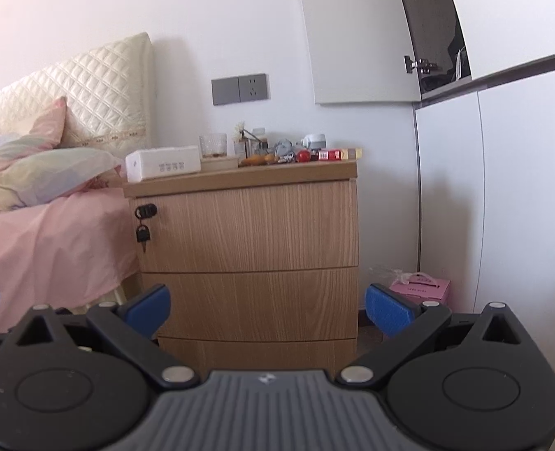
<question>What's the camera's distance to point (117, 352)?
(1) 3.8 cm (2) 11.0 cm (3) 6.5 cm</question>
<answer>(3)</answer>
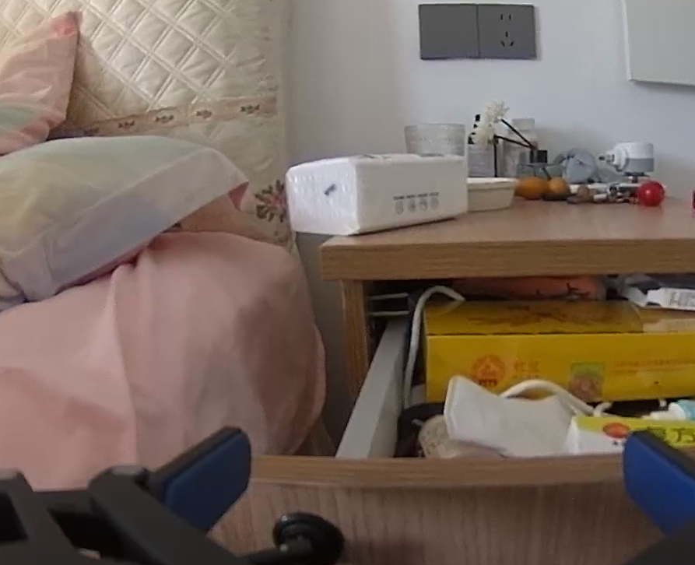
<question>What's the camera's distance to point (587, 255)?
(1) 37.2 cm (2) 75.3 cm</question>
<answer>(1)</answer>
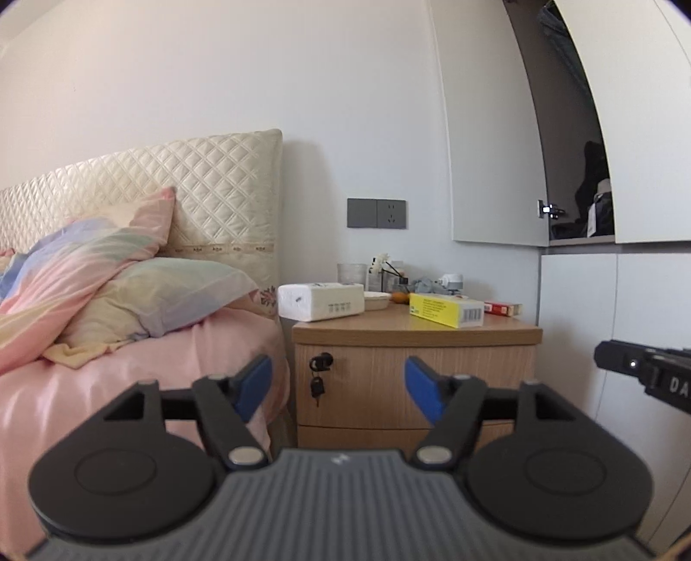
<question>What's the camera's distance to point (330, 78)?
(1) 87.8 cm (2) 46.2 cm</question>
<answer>(1)</answer>
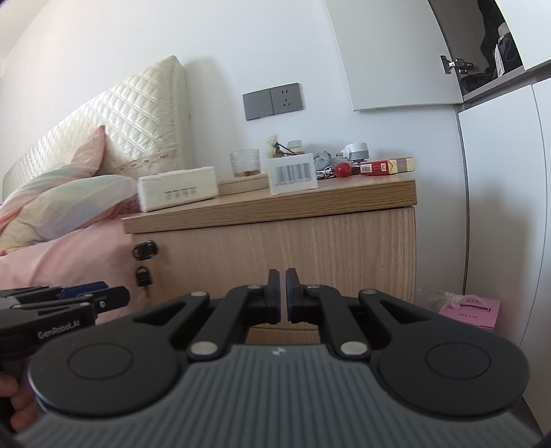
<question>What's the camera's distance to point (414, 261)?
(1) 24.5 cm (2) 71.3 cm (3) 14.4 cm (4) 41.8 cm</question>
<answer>(1)</answer>
